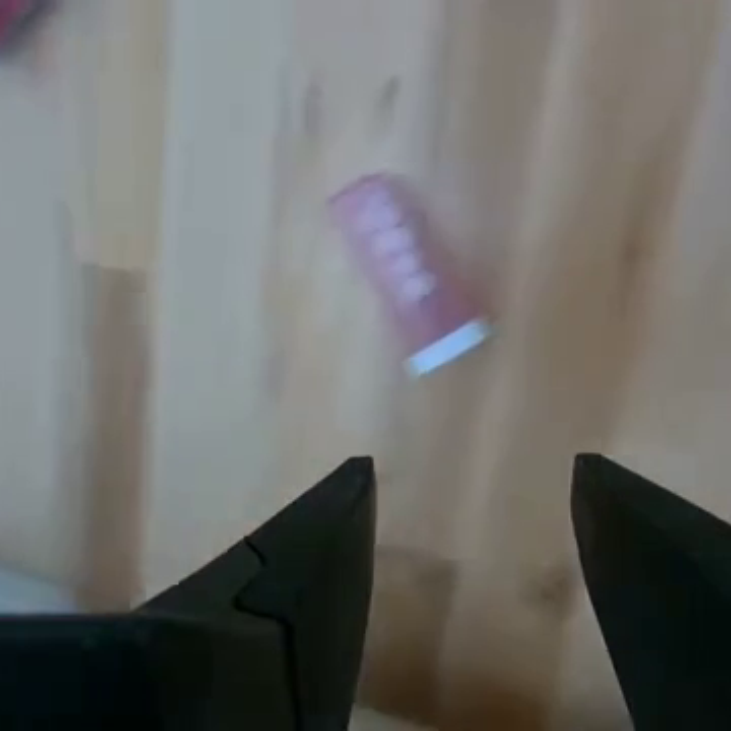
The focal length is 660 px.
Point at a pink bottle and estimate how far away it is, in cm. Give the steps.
Pixel: (407, 275)
Edges: (374, 286), (448, 248)
Apparent size = √((448 - 374)² + (286 - 248)²) = 83 px
Physical size ≈ 2.9 cm
Distance from the camera = focal length × physical size / apparent size = 660 × 2.9 / 83 = 23.1 cm
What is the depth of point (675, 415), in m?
0.21
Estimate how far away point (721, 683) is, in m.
0.06
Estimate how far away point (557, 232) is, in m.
0.21
